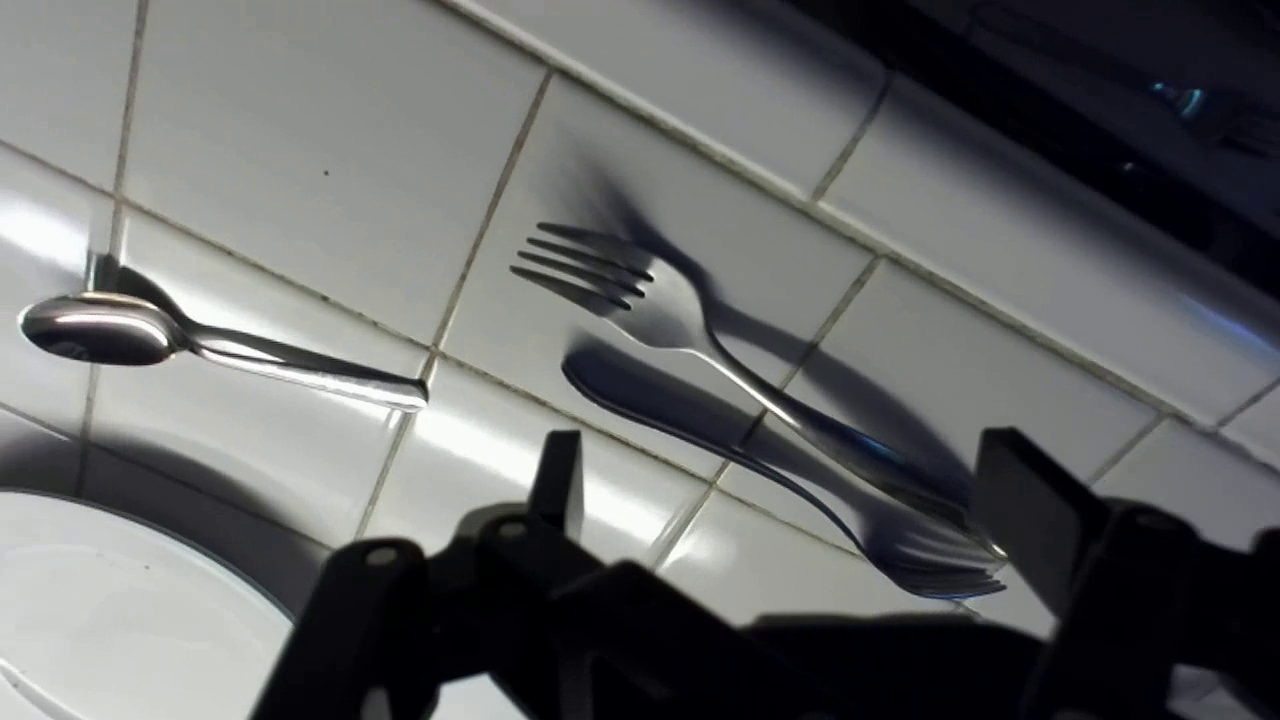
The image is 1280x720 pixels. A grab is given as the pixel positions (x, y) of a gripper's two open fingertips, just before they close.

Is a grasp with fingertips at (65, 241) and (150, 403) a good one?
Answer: Yes

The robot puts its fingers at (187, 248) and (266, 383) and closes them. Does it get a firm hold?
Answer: No

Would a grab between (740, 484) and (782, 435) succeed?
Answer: Yes

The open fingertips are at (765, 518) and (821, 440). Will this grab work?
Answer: Yes

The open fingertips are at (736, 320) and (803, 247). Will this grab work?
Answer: No

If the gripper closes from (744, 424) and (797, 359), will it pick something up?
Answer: Yes

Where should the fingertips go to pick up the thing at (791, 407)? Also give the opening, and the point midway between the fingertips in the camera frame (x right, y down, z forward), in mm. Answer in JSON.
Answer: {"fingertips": [[743, 424], [809, 360]], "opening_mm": 32, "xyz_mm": [43, 9, 244]}

